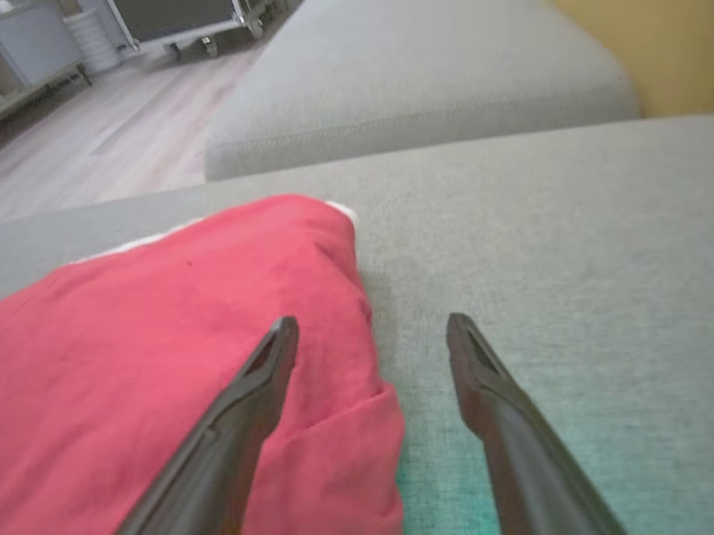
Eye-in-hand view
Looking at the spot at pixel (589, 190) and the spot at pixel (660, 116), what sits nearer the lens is the spot at pixel (589, 190).
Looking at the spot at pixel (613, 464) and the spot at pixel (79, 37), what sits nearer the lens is the spot at pixel (613, 464).
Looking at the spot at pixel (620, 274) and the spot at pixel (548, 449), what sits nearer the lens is the spot at pixel (548, 449).
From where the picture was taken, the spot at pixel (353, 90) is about 46 centimeters away.
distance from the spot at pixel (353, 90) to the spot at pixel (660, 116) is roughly 36 centimeters
